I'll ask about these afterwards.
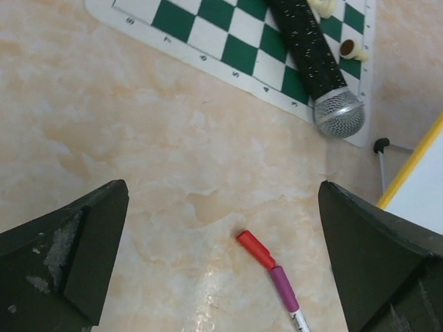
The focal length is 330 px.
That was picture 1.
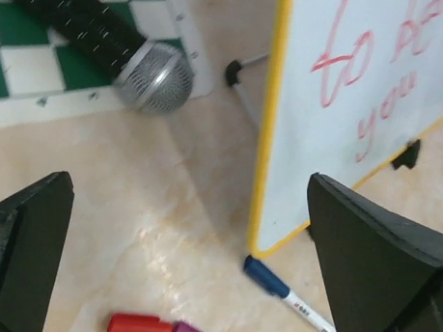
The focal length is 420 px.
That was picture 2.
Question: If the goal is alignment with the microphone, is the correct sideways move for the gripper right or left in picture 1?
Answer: right

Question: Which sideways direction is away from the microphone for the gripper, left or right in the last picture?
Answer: right

